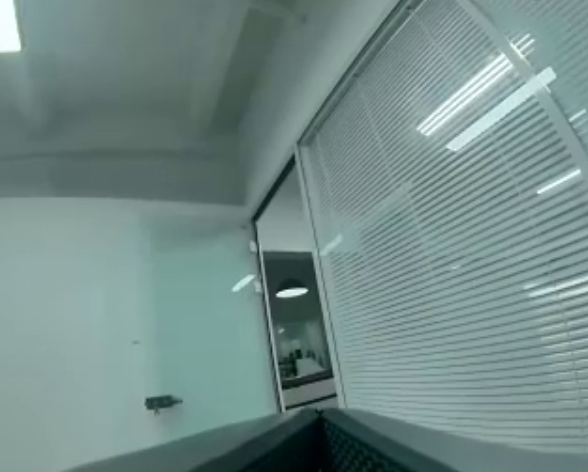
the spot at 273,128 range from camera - 184.4 centimetres
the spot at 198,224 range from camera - 208.6 centimetres
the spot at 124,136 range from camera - 214.4 centimetres
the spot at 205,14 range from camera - 163.6 centimetres
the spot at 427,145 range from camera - 83.9 centimetres
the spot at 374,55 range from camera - 105.9 centimetres
